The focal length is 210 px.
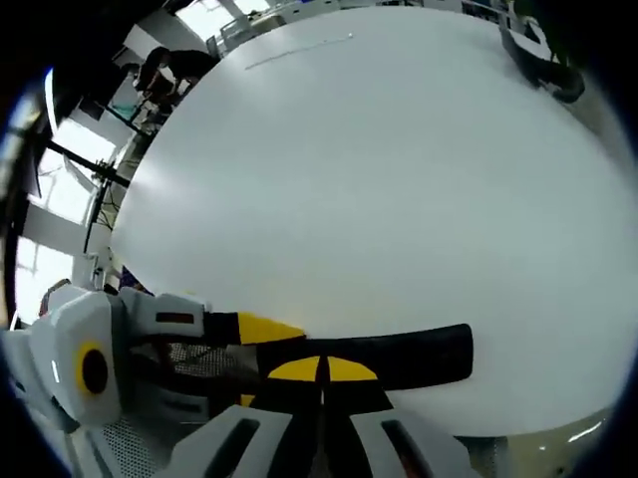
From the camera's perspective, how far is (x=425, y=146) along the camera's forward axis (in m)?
0.154

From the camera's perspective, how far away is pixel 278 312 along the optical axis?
6.58 inches

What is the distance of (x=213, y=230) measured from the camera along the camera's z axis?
0.221m

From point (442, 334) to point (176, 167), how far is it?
47.8 centimetres

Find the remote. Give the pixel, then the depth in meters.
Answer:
(419, 357), 0.110 meters

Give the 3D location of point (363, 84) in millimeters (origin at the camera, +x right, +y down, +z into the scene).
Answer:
(56, -222, 201)

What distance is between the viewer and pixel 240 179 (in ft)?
0.742

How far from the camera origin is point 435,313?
0.410ft

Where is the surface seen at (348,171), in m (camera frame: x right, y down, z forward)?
(0.025, -0.075, 0.176)

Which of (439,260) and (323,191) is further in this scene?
(323,191)

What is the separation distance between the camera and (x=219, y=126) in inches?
11.70

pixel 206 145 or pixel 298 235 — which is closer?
pixel 298 235

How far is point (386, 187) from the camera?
15.9 centimetres

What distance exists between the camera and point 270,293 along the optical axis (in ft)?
0.572

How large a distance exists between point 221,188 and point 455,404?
0.325 meters

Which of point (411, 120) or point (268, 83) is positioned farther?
point (268, 83)

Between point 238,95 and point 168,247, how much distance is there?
1.092 ft
